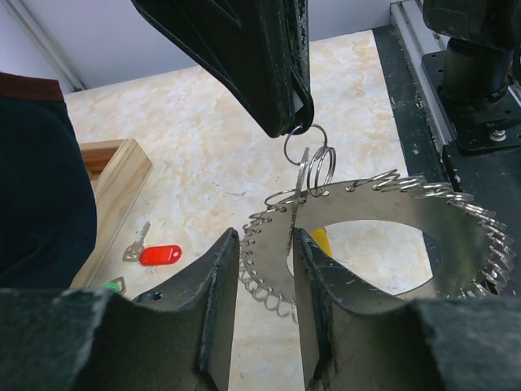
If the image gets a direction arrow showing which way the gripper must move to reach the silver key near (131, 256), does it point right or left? Left
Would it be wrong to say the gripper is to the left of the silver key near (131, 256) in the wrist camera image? Yes
